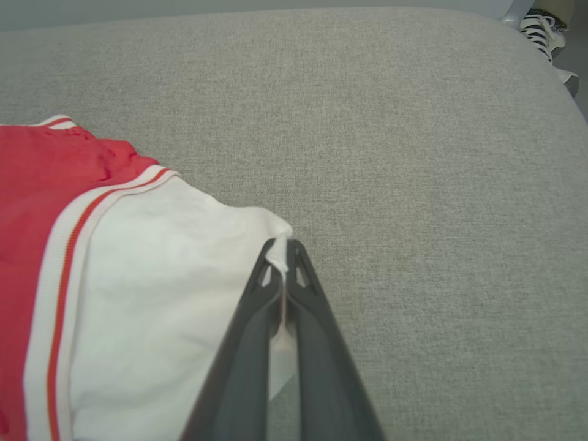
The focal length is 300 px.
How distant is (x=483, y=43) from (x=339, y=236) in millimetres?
217

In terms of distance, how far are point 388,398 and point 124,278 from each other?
0.434 feet

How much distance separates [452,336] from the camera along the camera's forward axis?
151mm

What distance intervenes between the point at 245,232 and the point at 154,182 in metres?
0.063

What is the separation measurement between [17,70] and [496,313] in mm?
366

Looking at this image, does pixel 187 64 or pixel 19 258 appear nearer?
pixel 19 258

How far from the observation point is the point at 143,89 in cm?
20.4

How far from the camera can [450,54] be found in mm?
237

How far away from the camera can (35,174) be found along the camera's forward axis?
0.157m

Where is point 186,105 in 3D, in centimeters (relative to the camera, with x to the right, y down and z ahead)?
(-7.3, -7.8, 19.8)

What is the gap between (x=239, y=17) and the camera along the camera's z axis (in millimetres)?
254

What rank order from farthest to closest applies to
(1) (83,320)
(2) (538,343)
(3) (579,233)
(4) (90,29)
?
(4) (90,29) → (3) (579,233) → (2) (538,343) → (1) (83,320)

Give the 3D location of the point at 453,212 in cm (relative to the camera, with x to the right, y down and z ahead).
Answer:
(9.1, -0.4, 17.8)

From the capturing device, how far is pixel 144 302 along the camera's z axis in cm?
13.2

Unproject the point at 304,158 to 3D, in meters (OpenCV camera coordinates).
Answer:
(0.006, -0.038, 0.184)

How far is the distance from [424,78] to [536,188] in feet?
0.341

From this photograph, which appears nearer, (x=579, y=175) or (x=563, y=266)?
(x=563, y=266)

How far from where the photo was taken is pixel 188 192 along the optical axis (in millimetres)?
162

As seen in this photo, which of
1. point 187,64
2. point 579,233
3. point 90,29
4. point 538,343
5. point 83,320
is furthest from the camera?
point 90,29

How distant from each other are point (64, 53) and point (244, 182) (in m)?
0.201

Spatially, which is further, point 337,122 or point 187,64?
point 187,64

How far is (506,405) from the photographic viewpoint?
0.468 feet

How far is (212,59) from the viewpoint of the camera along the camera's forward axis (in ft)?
0.727
